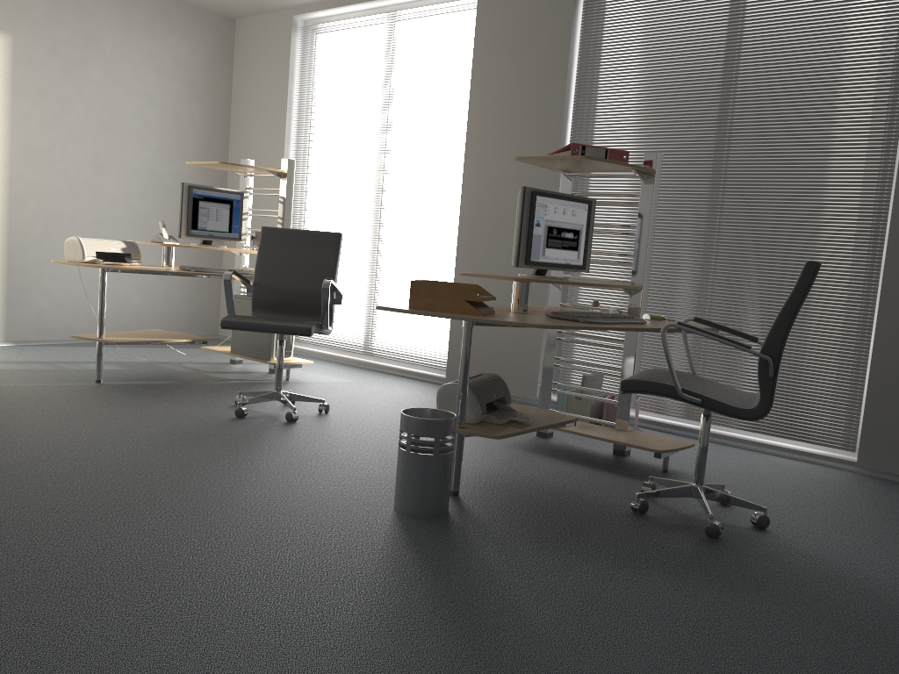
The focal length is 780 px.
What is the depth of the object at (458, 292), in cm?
322.5
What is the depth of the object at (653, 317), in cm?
382.2
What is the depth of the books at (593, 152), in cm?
389.2
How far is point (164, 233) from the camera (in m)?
5.171
